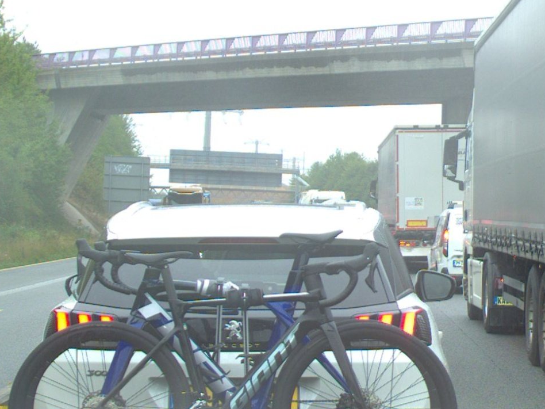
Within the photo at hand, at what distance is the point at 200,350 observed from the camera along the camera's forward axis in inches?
286

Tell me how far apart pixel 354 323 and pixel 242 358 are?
1.41ft

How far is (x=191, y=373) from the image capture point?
303 inches

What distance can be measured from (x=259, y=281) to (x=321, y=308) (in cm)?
26

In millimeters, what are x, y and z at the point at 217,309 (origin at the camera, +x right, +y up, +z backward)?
(-205, -383, -7284)

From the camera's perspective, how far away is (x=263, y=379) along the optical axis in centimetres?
748

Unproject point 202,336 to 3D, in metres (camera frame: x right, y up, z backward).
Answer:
(-0.26, -0.48, -7.29)

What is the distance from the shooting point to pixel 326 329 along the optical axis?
7178 millimetres

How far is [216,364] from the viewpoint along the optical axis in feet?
24.0

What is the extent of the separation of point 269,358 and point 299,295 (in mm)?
286

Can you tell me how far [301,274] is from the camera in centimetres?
735

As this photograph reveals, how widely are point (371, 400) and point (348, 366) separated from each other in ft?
1.28

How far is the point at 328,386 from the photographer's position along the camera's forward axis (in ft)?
24.1

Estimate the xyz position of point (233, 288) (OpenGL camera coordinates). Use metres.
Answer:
(-0.15, -0.31, -7.39)

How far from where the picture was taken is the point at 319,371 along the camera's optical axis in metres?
7.21

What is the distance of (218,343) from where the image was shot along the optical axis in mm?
7290

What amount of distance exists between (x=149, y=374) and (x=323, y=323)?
99 cm
